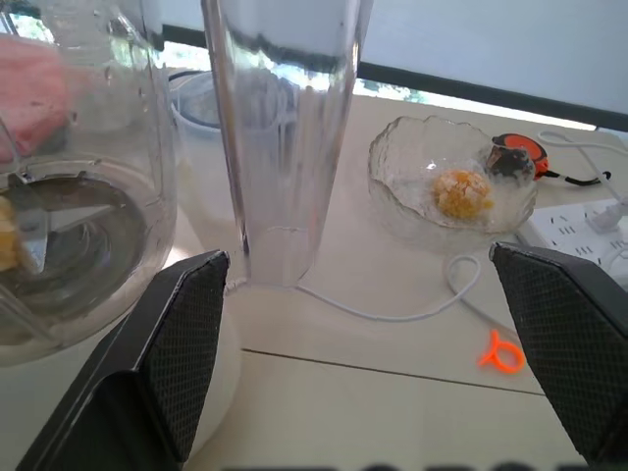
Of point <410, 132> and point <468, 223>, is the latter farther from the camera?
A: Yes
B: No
B
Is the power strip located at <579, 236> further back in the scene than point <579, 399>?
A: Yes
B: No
A
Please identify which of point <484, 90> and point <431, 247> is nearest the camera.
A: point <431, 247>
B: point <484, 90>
A
